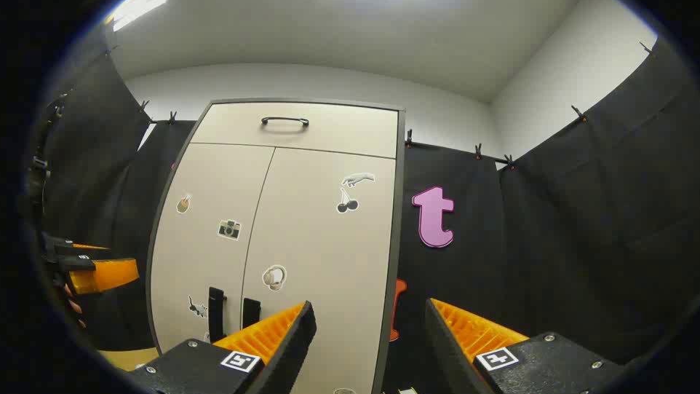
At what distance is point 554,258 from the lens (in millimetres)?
509

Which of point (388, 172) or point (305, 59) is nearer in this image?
point (388, 172)

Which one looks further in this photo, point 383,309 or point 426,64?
point 426,64

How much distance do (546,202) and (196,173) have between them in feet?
3.574

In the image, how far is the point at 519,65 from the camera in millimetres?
1318

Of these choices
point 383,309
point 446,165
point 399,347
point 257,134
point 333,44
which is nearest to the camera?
point 383,309

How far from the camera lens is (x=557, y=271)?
0.476 meters

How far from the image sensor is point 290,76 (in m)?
1.784

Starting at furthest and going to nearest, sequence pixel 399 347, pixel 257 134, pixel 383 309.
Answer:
1. pixel 399 347
2. pixel 257 134
3. pixel 383 309

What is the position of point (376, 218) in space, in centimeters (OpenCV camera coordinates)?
(5.2, 4.8, 45.7)

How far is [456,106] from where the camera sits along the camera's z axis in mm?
1866

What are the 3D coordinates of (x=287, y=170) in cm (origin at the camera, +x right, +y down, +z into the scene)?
(-13.8, -6.4, 49.3)

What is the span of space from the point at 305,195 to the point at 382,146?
8.59 inches

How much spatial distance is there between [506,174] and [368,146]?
737mm

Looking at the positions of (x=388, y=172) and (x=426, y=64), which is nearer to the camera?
(x=388, y=172)

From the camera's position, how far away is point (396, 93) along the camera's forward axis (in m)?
1.853

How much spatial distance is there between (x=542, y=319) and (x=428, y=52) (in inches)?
85.58

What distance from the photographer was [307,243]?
1.414ft

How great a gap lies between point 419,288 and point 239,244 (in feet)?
2.355

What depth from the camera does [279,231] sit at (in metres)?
0.438

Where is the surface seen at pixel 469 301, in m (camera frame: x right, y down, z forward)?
(0.488, 0.498, 0.785)

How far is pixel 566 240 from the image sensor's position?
479 mm

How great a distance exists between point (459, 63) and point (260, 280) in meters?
2.247
